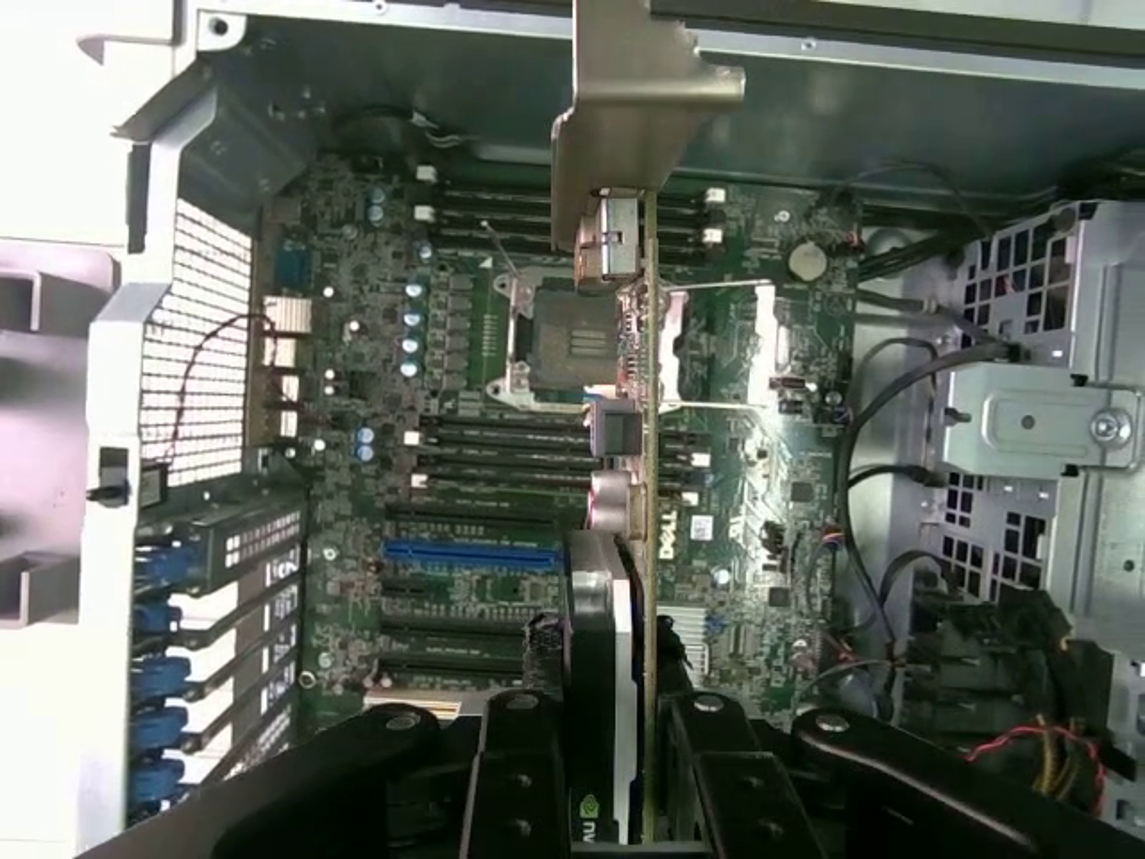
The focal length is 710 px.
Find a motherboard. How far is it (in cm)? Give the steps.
Position in the image: (451, 365)
Edge pixels: (278, 444), (836, 433)
Apparent size = √((836 - 278)² + (444 - 433)²) = 558 px
Physical size ≈ 29.6 cm
Distance from the camera = focal length · physical size / apparent size = 710 · 29.6 / 558 = 37.7 cm
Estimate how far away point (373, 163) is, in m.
0.366
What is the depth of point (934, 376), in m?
0.355
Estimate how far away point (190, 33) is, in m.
0.221
